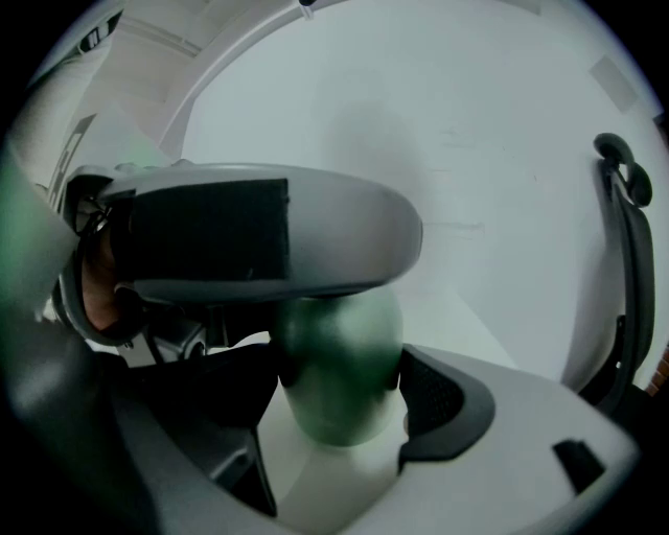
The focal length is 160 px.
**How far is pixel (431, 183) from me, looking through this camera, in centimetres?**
27.1 cm

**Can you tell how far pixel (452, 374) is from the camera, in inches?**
2.2 in

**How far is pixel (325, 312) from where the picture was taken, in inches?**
2.9 in

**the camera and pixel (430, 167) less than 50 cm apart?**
Yep

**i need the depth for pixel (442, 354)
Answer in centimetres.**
7.6 cm

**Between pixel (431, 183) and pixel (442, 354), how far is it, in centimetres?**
32.3 cm

